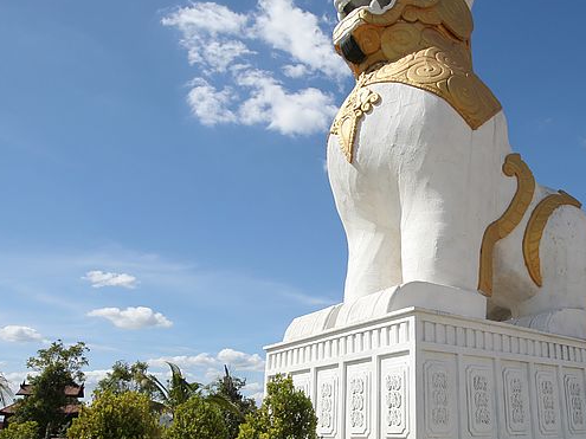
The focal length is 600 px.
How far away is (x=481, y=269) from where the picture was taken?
9299 millimetres

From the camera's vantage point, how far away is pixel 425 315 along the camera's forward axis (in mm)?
7891

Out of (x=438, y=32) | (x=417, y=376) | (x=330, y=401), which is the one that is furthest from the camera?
(x=438, y=32)

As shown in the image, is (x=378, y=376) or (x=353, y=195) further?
(x=353, y=195)

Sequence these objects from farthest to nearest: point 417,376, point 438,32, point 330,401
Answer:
1. point 438,32
2. point 330,401
3. point 417,376

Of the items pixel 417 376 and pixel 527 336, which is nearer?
pixel 417 376

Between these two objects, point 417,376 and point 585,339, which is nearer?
point 417,376

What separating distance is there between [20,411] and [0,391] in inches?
589

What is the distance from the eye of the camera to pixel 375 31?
1042cm

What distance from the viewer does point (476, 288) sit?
29.1ft

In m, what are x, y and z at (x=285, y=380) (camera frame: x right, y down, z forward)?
(-0.07, 2.18, 8.09)

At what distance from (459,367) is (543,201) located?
3.95 metres

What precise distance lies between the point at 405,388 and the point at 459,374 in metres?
0.88

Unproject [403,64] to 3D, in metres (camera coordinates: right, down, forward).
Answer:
(1.85, -2.56, 9.87)

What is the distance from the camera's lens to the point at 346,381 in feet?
28.7

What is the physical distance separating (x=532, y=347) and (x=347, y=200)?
390 cm

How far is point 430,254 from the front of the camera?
342 inches

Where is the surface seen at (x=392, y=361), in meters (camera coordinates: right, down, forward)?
(1.38, 1.95, 8.04)

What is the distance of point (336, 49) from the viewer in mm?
11097

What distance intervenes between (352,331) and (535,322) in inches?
131

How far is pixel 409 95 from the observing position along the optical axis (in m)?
9.34

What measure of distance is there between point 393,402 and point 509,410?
195cm

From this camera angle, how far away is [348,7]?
35.5 ft
